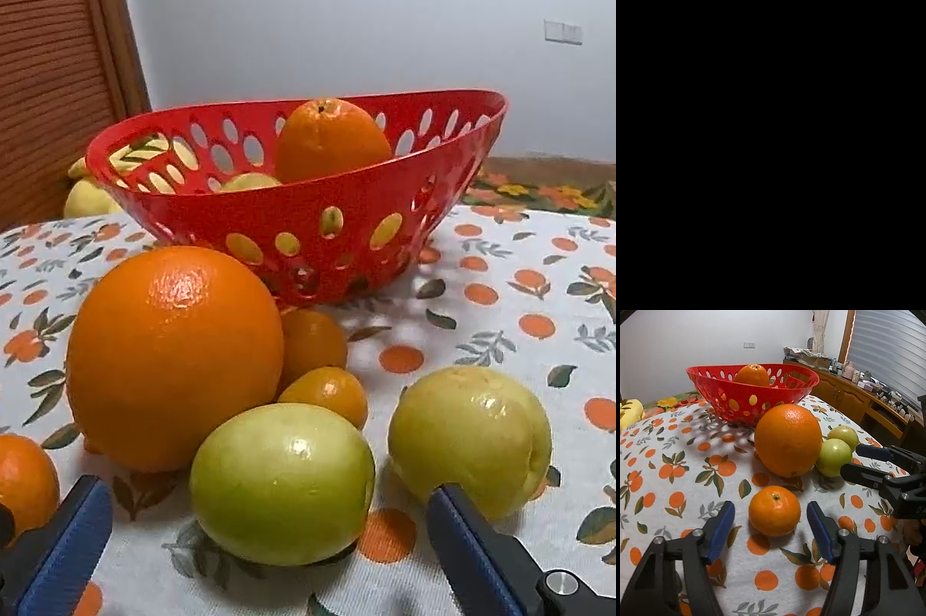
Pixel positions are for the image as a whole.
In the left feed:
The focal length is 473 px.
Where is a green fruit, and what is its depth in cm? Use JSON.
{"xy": [282, 485], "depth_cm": 12.1}
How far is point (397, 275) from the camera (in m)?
0.27
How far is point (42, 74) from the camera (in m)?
0.90
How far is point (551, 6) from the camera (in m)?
1.27
